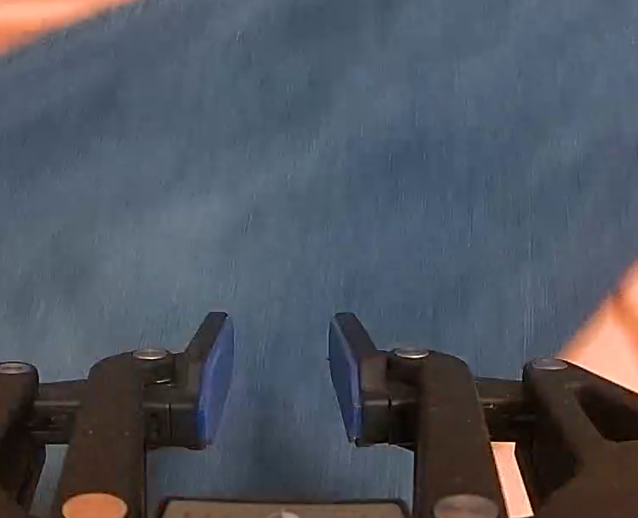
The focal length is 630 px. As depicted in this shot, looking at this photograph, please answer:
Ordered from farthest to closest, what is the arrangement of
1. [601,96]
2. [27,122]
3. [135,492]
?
[601,96] → [27,122] → [135,492]

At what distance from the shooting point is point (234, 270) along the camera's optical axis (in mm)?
242

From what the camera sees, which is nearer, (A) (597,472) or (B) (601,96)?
(A) (597,472)

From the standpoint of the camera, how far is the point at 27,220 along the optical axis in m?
0.238

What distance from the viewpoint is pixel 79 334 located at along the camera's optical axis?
224mm

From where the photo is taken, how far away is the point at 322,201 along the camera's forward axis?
0.257 m

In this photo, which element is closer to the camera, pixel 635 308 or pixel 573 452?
pixel 573 452

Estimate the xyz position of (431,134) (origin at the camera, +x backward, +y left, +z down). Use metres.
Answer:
(-0.275, -0.051, -0.055)

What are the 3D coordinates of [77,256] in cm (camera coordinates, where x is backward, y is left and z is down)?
(-23.5, 9.5, 0.1)

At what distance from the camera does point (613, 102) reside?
29.7cm

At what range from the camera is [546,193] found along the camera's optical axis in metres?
0.273

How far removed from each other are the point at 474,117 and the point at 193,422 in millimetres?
227

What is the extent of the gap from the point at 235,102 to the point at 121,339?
0.115 metres

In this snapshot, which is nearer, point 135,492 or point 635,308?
point 135,492

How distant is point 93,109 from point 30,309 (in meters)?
0.094

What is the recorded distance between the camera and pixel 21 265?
0.231m

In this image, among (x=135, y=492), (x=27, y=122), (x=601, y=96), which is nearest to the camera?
(x=135, y=492)

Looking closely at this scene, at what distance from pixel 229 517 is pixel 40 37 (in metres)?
0.277

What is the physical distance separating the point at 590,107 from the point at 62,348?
27.0cm

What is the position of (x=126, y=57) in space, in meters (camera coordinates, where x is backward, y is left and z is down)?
(-0.271, 0.090, -0.093)

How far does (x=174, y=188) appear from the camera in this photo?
0.250 metres

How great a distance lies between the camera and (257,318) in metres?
0.237

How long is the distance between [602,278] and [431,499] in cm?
22.3
